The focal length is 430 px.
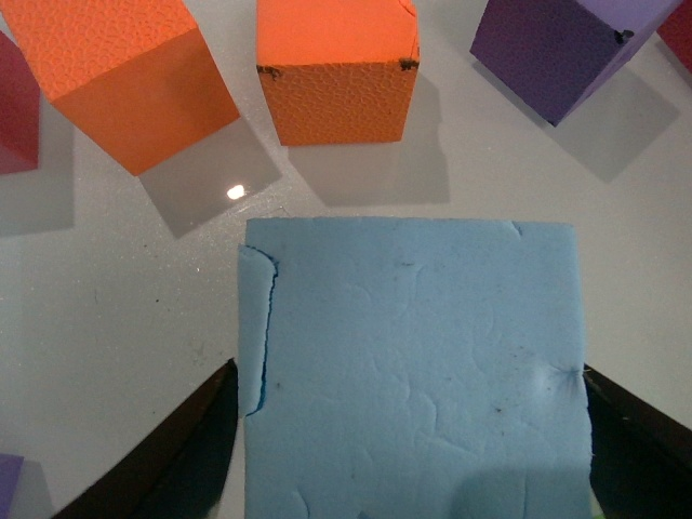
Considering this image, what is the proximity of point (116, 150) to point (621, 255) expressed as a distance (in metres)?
0.239

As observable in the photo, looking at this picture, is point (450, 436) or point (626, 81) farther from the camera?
point (626, 81)

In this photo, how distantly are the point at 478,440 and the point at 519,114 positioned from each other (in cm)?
19.7

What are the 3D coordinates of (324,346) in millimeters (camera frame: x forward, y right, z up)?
(75, -4, -14)

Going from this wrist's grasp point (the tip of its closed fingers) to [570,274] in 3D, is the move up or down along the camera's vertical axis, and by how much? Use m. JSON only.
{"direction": "up", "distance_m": 0.020}

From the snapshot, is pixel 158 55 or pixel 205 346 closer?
pixel 158 55

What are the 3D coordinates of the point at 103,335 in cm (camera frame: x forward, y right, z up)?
(19.8, -11.2, -3.2)

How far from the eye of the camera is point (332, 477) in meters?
0.071

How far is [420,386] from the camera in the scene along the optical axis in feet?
0.242

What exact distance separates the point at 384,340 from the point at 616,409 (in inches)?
1.85

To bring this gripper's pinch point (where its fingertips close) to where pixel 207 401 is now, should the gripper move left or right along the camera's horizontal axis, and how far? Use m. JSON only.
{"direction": "left", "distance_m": 0.036}

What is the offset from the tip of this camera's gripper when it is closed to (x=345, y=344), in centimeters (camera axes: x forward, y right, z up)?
(-2.7, -0.9, 0.8)

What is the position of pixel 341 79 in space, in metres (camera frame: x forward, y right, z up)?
(0.164, -0.002, 0.071)

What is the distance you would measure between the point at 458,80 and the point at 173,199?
15.9 centimetres

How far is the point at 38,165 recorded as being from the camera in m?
0.216

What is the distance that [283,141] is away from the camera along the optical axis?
0.690 feet

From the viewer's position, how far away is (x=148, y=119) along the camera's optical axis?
0.184 meters

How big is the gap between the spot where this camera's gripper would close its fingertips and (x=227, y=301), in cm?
11.9

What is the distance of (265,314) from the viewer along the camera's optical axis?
7.6cm

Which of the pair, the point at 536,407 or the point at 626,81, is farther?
the point at 626,81

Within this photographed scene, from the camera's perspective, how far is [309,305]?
77 millimetres

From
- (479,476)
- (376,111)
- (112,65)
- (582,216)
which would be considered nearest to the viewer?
(479,476)

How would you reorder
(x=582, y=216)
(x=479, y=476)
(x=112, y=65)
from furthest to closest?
1. (x=582, y=216)
2. (x=112, y=65)
3. (x=479, y=476)

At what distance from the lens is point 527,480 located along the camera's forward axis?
7.1 centimetres

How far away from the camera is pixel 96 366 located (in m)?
0.195

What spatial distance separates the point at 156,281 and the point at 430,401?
0.168 meters
